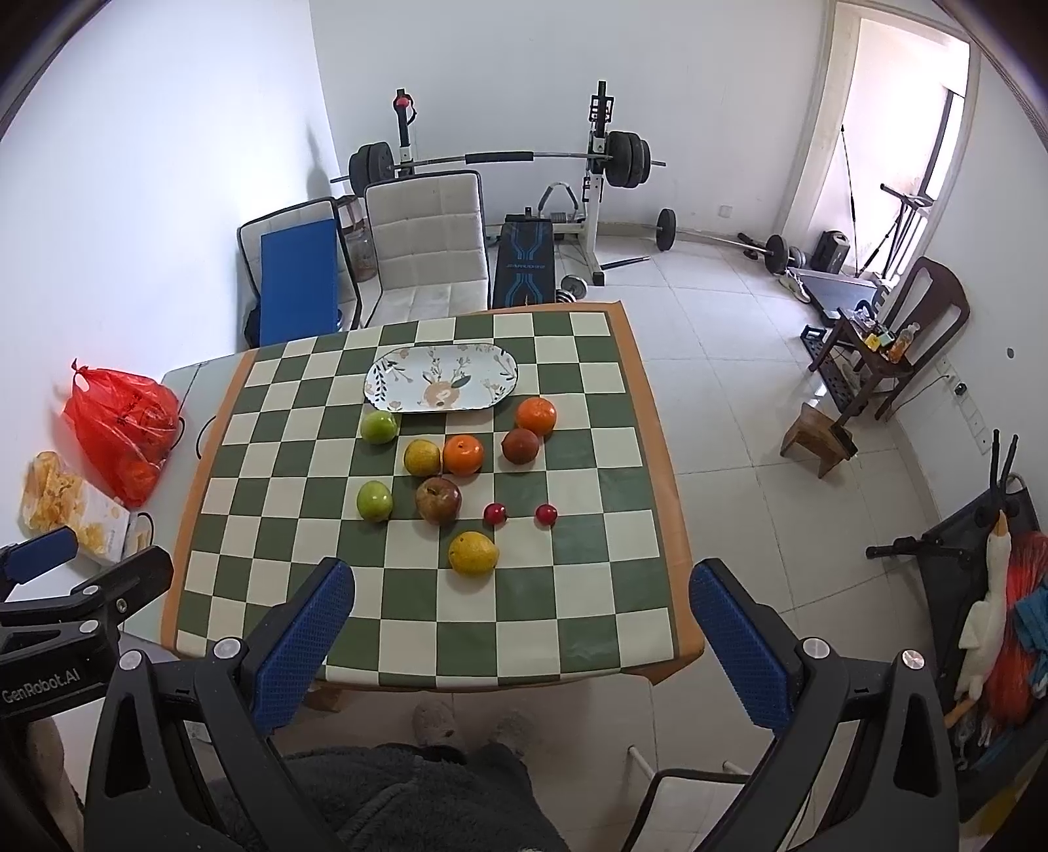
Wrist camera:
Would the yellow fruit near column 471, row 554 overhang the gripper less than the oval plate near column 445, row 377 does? Yes.
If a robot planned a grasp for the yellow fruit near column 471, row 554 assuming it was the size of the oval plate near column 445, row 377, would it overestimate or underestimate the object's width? Overestimate.
